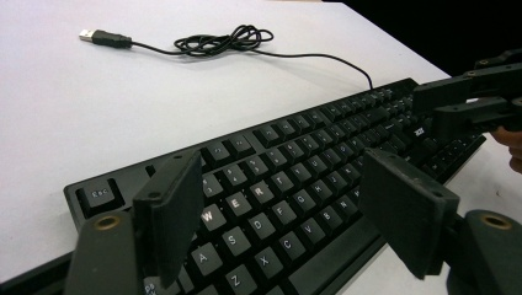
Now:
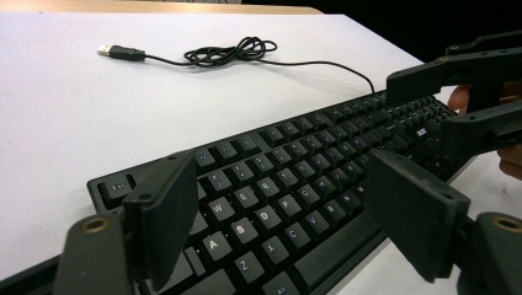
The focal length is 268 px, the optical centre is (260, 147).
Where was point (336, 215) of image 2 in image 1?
[333, 223]
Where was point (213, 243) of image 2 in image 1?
[203, 257]
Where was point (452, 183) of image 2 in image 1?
[448, 185]
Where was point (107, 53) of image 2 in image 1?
[90, 39]
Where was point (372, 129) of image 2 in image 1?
[370, 129]
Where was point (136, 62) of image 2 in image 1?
[121, 49]
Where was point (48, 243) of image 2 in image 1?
[20, 256]
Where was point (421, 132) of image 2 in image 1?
[419, 131]
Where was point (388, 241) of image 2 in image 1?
[384, 248]
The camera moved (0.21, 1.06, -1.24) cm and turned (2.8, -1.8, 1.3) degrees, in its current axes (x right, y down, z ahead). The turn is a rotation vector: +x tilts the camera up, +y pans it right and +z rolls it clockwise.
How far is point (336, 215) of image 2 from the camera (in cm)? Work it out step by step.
Match in image 1: (333, 223)
Lens distortion: small
Corrected for the turn = (333, 223) rotated by (-2.8, 1.8, -1.3) degrees = (345, 236)
Disparity in y = 236 - 215 = 21 px
Pixels from centre = 236 - 147 = 89 px
Depth = (focal length · move down - pixels from centre · move ahead) / disparity = (268 · 1.06 - 89 · (-1.24)) / 21 = (284.08 - (-110.36)) / 21 = 394.44 / 21 = 18.8 cm
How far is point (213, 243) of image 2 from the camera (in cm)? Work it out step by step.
Match in image 1: (203, 257)
Lens distortion: small
Corrected for the turn = (203, 257) rotated by (-2.8, 1.8, -1.3) degrees = (213, 273)
Disparity in y = 273 - 243 = 30 px
Pixels from centre = 273 - 147 = 126 px
Depth = (focal length · move down - pixels from centre · move ahead) / disparity = (268 · 1.06 - 126 · (-1.24)) / 30 = (284.08 - (-156.24)) / 30 = 440.32 / 30 = 14.7 cm
